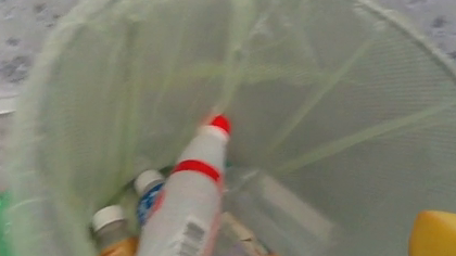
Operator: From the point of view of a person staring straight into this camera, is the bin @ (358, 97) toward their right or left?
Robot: left
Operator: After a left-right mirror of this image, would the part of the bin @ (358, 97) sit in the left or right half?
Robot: left
